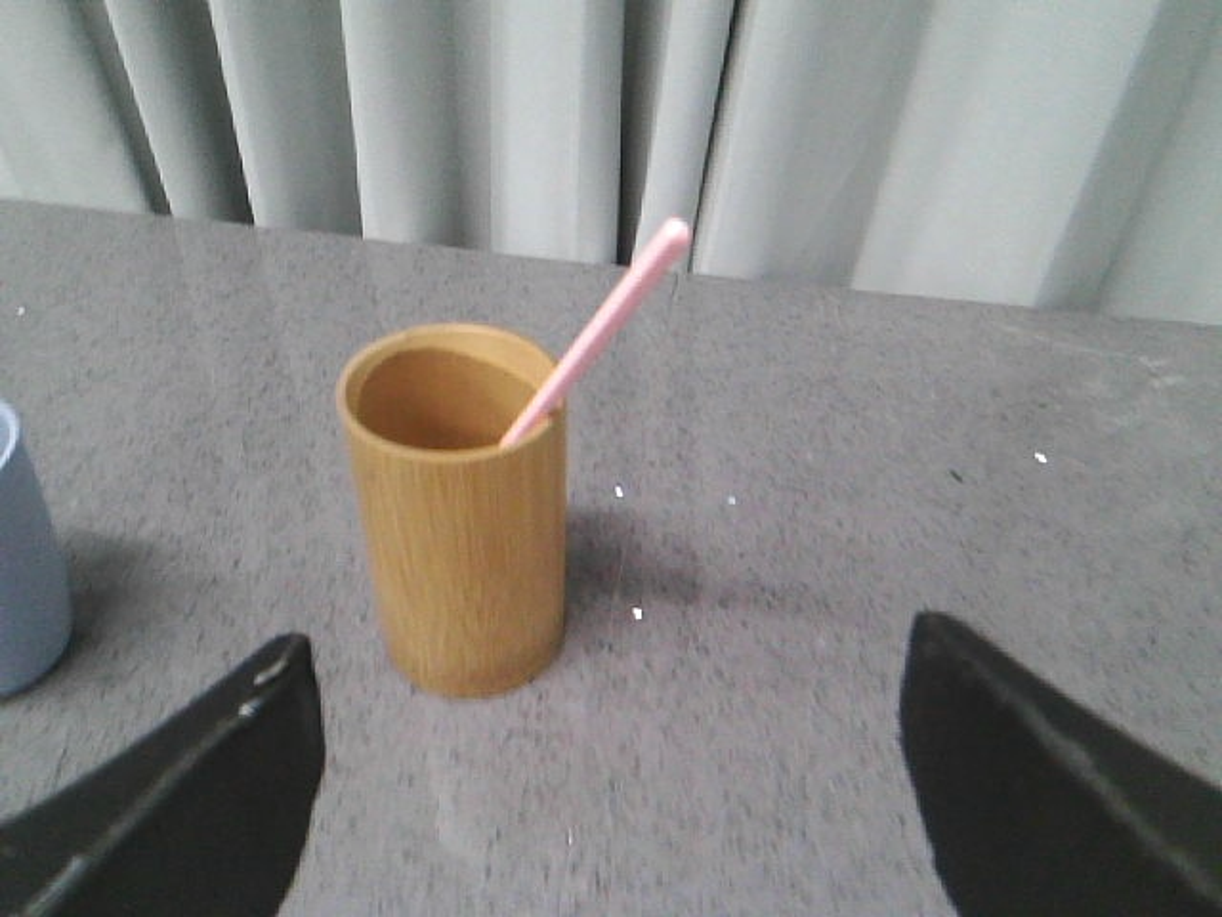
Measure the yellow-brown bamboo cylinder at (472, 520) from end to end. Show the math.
Actual size ~ 14.8 cm
Edge pixels: (435, 326), (505, 689)
Apparent size = sqrt((505 - 435)**2 + (689 - 326)**2) = 370 px
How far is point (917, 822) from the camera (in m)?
0.350
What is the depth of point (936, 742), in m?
0.103
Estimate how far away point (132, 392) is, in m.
0.533
